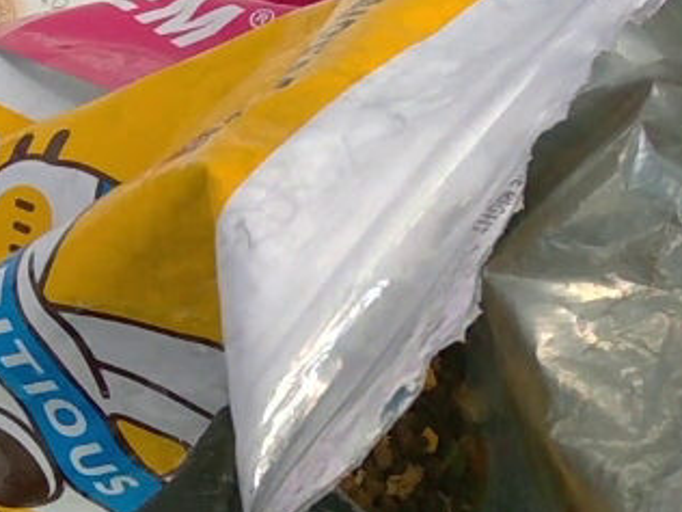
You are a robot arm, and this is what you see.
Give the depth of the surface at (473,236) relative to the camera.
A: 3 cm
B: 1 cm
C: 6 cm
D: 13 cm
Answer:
D: 13 cm
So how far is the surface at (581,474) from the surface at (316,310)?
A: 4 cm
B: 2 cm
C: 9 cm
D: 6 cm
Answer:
C: 9 cm
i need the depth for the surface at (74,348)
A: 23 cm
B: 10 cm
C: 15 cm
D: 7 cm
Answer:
C: 15 cm
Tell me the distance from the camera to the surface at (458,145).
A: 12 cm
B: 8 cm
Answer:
A: 12 cm
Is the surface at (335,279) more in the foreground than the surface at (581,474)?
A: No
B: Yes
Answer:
B: Yes
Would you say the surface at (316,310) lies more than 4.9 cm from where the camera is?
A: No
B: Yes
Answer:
B: Yes
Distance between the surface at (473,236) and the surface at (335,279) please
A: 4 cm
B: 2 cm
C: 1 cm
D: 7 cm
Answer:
B: 2 cm
